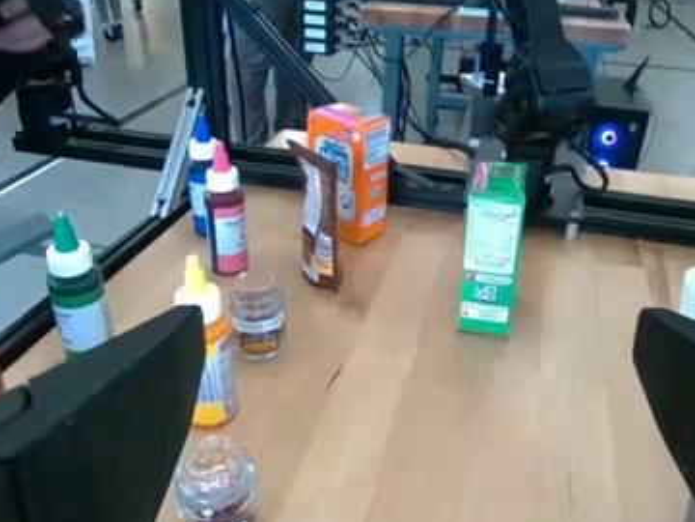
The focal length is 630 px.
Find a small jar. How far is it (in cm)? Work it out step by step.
Location: (213, 480)
Opposite edges: (176, 498), (255, 498)
Apparent span = 255 - 176 = 79 px
Physical span: about 3.9 cm
Distance = focal length * physical span / apparent span = 630 * 3.9 / 79 = 31.1 cm
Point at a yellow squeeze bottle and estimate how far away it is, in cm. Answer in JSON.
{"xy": [222, 412], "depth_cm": 40.4}
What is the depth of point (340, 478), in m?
0.38
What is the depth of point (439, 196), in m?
0.69
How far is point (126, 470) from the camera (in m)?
0.08
